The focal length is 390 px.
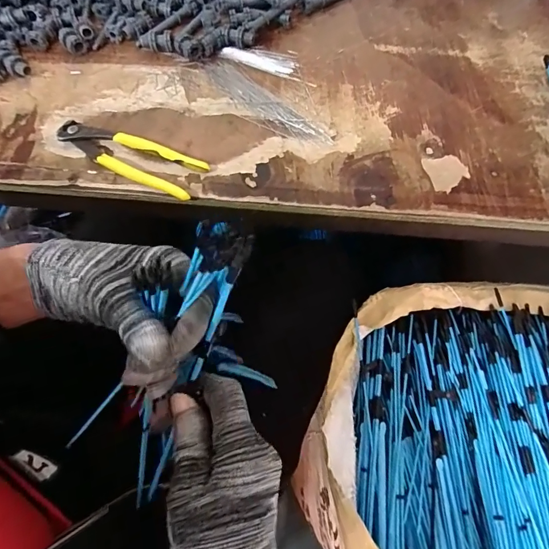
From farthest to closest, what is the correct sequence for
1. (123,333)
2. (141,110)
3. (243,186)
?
(141,110) → (243,186) → (123,333)

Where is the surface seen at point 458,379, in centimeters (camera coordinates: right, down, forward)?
(19.1, 10.4, 40.8)

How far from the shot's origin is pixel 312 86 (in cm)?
44.0

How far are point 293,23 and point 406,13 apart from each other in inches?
6.14

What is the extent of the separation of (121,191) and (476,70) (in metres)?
0.441

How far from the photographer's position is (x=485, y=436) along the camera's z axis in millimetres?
383

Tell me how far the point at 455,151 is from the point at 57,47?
0.492 metres

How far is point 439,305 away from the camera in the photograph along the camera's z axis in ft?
1.390

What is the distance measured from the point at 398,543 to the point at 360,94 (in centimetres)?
45.2

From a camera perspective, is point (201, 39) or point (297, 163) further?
point (201, 39)

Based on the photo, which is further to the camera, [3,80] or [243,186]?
[3,80]

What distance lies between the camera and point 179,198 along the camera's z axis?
1.279 ft

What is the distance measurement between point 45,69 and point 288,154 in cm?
32.2

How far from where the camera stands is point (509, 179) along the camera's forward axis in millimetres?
383

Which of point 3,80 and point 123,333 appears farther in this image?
point 3,80

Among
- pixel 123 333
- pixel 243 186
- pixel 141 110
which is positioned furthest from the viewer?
pixel 141 110

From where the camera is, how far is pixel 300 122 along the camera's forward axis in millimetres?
423

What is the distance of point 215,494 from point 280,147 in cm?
31.5

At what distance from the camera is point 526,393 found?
367 millimetres

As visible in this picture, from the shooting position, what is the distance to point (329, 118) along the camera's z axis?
423mm

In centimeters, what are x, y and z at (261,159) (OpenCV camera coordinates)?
(-1.2, -12.6, 40.7)

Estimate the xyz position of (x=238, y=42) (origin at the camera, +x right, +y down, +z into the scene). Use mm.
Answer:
(-44, -295, 464)

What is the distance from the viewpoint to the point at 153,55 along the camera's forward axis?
46.8 cm
